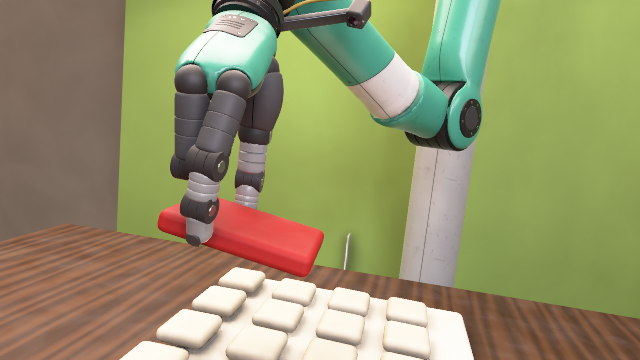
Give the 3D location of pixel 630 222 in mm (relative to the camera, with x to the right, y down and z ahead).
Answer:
(736, 101, 1052)

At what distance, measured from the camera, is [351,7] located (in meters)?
0.42

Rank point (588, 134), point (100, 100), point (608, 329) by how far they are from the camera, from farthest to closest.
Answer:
1. point (100, 100)
2. point (588, 134)
3. point (608, 329)

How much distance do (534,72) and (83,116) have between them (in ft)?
6.35

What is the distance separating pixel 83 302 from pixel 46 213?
196.2 cm

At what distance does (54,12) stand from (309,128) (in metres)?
1.63

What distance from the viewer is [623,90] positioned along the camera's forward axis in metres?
1.02

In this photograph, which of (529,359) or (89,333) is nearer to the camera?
(89,333)

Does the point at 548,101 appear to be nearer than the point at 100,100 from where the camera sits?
Yes

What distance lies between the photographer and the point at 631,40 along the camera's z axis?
1007 millimetres

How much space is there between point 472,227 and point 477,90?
54.4cm

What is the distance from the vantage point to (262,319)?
48.2 cm

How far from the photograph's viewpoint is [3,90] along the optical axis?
7.116 feet

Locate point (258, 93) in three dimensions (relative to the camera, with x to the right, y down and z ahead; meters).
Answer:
(-0.050, -0.071, 0.363)

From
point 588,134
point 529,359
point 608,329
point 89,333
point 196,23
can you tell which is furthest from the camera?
point 196,23

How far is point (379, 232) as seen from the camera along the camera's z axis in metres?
1.17

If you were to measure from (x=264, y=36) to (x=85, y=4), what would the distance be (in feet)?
6.82

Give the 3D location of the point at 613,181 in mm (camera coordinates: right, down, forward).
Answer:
(694, 4, 1049)

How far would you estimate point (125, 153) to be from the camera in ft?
4.25

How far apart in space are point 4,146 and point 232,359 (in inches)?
92.60

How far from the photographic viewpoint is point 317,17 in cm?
42.0

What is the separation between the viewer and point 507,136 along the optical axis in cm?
108.3

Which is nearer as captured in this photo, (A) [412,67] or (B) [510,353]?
(B) [510,353]
